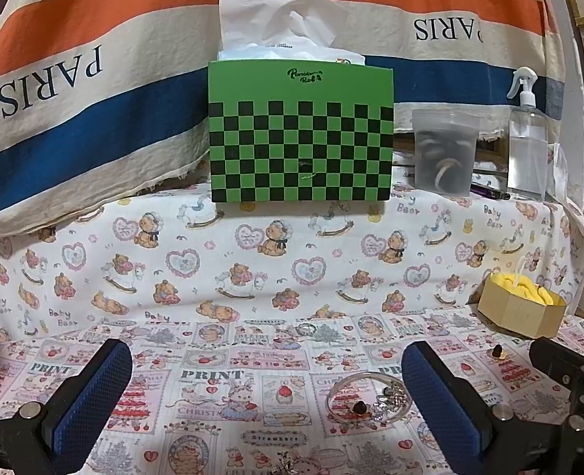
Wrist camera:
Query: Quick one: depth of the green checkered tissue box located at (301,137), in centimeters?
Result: 27.6 centimeters
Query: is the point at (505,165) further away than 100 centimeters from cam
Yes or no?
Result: no
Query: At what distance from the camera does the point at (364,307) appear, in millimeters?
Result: 365 millimeters
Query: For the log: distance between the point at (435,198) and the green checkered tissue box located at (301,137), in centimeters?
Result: 17.3 centimeters
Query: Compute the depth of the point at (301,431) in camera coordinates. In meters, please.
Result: 0.195 meters
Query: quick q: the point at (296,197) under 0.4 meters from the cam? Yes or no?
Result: yes
